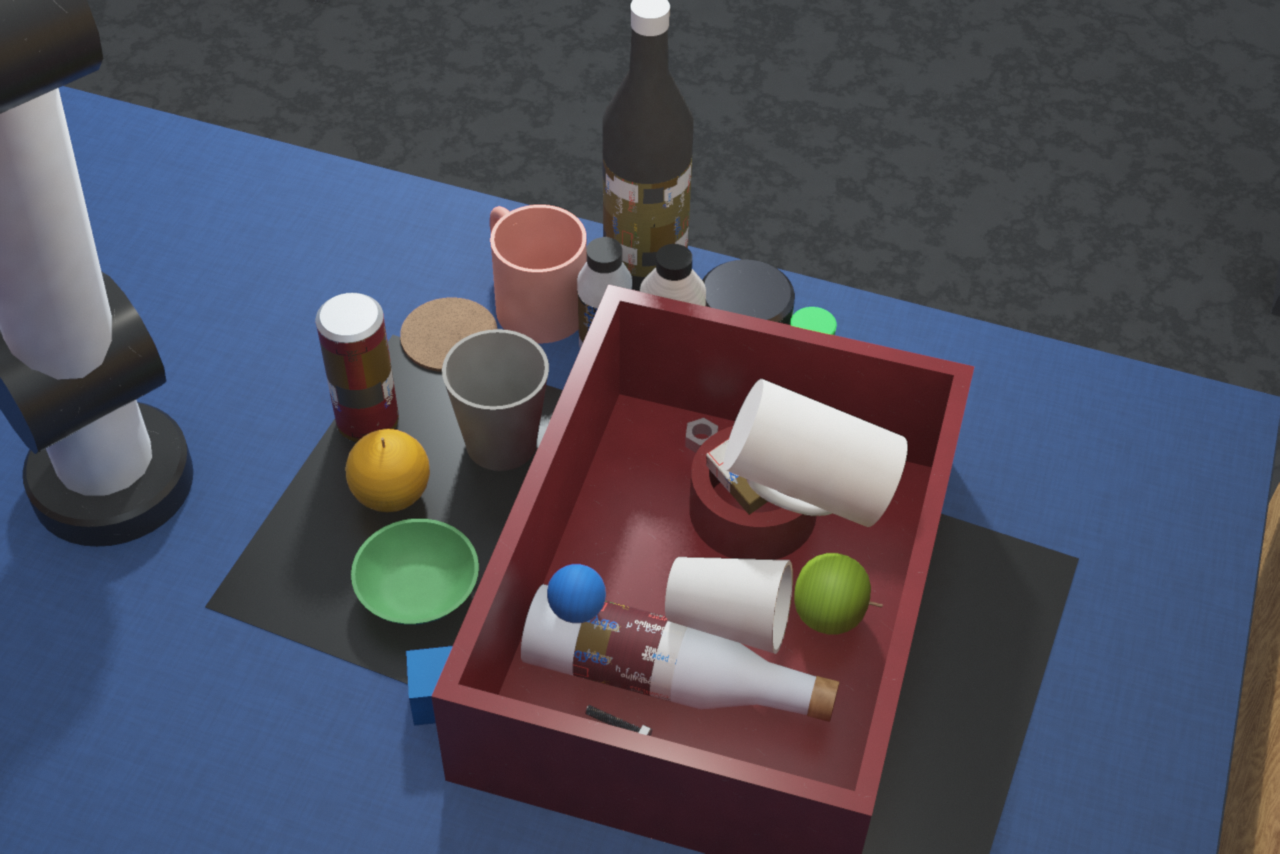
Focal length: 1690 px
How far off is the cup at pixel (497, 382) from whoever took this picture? 141 cm
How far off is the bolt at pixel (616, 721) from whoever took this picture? 124 cm
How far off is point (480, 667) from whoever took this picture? 119 cm
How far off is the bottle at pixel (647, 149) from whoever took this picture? 138 cm
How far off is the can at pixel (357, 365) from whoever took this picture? 134 cm
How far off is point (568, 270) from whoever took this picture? 144 cm
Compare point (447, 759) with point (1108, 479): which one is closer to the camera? point (447, 759)
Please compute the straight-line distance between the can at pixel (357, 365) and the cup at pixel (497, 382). 13 cm
